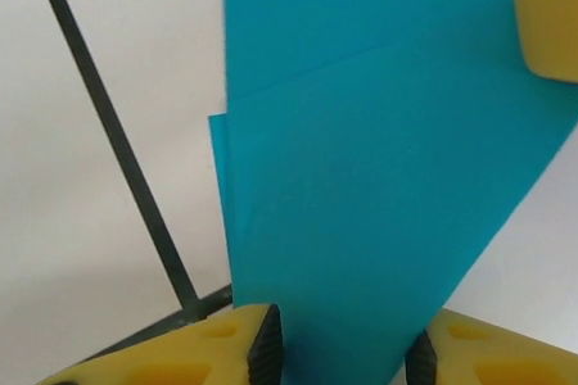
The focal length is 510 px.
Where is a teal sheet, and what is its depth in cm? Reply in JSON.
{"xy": [388, 128], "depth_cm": 10.6}
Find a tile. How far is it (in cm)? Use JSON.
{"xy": [46, 275], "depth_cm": 10.8}
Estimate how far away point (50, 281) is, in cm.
10.7
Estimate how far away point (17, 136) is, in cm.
11.4
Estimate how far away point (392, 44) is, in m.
0.111
